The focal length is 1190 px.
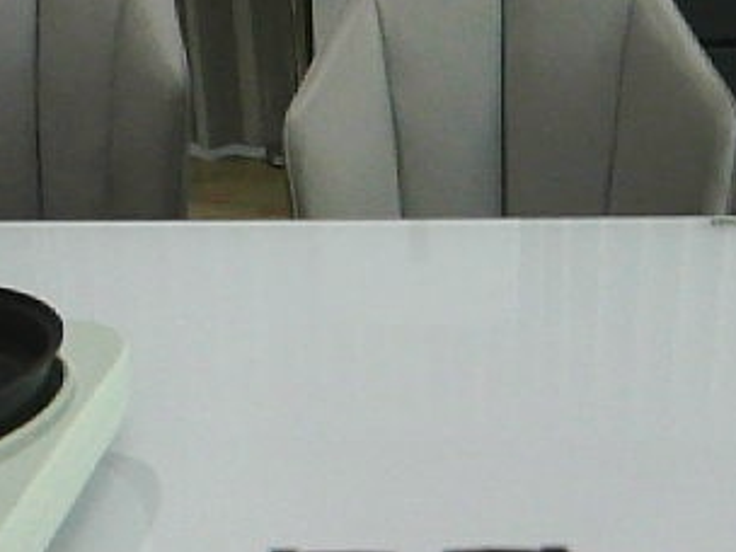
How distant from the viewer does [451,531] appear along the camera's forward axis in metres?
0.51

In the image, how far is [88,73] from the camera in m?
1.67

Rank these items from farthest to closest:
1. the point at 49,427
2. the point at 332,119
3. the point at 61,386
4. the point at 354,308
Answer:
1. the point at 332,119
2. the point at 354,308
3. the point at 61,386
4. the point at 49,427

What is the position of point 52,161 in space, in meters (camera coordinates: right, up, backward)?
(-0.452, 0.164, -1.730)

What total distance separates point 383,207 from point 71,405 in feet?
2.91

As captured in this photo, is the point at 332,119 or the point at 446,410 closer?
the point at 446,410

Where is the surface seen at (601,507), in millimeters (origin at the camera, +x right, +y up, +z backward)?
(103, -102, -522)

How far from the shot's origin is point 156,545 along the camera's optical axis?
1.647ft

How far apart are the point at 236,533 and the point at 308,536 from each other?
0.103 ft

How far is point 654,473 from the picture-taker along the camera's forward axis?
0.55 meters

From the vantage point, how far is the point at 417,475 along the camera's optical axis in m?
0.56

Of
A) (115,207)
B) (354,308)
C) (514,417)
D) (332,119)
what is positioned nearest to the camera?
(514,417)

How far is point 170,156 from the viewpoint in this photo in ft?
5.19

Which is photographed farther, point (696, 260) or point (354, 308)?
point (696, 260)

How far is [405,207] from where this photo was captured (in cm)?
138.4

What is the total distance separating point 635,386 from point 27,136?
128.5 cm

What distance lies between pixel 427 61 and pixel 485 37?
0.08 m

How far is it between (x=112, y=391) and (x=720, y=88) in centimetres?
93.0

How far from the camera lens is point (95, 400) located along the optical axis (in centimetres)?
51.0

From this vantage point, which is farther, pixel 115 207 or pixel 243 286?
pixel 115 207

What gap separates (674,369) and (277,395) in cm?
22.1

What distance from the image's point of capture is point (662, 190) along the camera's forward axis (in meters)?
1.31

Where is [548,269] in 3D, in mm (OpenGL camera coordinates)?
(125, 4, -824)
